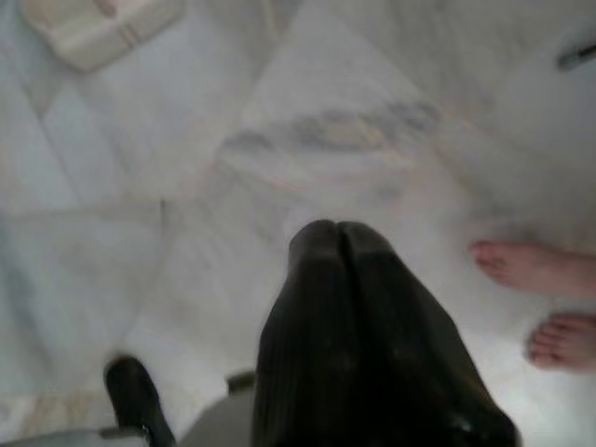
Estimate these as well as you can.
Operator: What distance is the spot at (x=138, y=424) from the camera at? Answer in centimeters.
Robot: 56.3 cm
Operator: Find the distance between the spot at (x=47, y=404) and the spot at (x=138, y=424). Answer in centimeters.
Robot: 18.7 cm
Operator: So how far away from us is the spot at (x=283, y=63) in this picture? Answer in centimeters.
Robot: 66.5 cm
